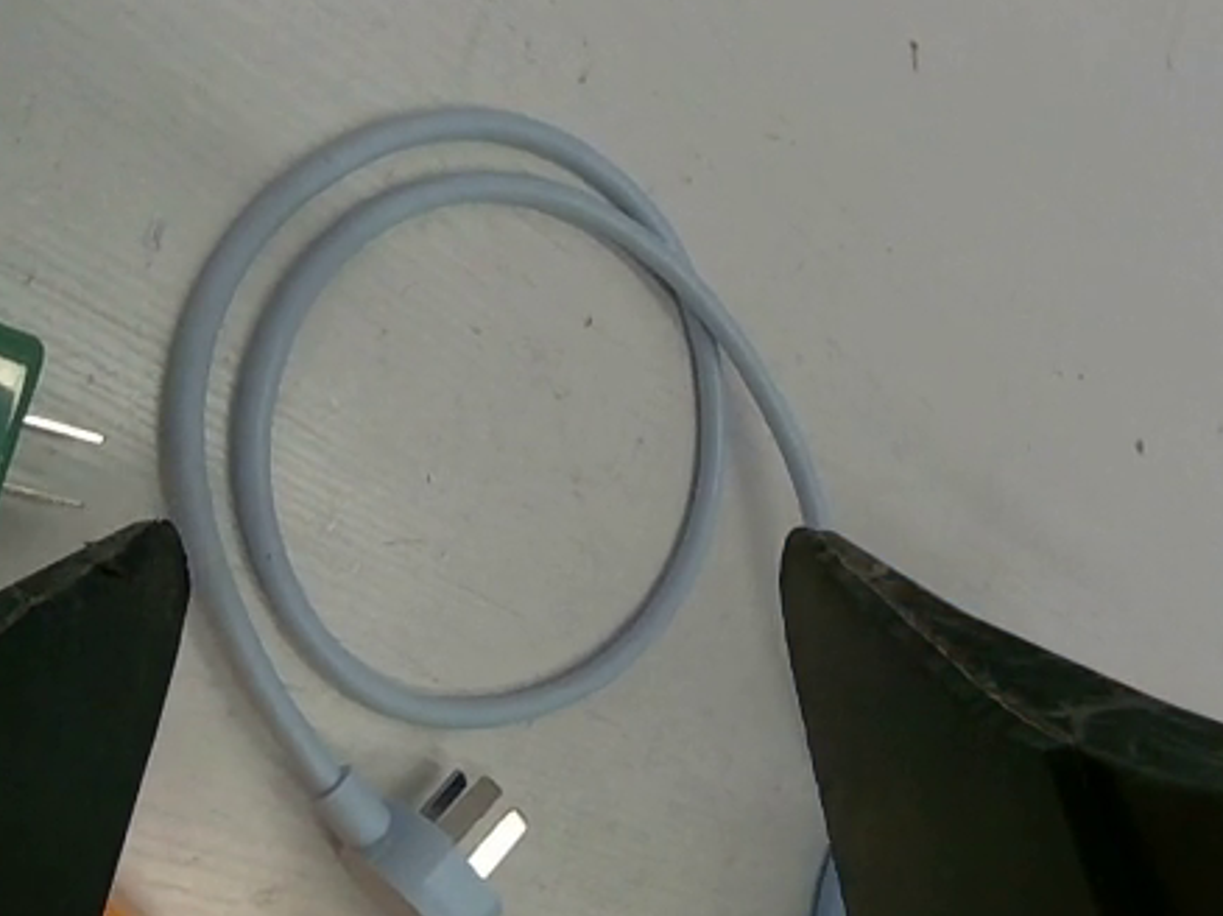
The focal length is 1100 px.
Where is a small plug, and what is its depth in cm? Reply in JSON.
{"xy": [406, 853], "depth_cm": 23.1}
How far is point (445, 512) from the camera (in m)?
0.27
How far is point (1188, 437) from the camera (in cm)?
47.7
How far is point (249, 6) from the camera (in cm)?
23.3
